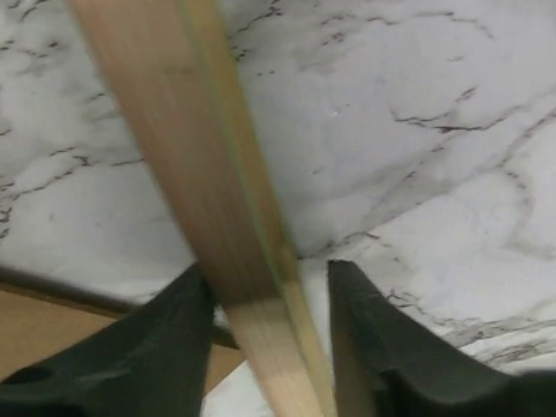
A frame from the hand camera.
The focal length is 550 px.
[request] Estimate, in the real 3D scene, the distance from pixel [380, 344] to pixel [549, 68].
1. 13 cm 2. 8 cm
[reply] 2.
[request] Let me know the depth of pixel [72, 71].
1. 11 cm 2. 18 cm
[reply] 1.
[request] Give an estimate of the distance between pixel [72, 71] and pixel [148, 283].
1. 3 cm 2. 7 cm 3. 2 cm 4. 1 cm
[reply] 2.
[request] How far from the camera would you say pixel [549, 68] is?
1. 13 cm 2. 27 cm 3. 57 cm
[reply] 1.
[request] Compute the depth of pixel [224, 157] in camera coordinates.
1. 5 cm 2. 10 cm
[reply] 2.
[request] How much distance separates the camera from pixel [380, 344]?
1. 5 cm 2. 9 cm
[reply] 2.
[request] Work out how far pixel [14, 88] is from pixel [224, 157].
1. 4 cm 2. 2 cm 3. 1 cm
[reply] 1.
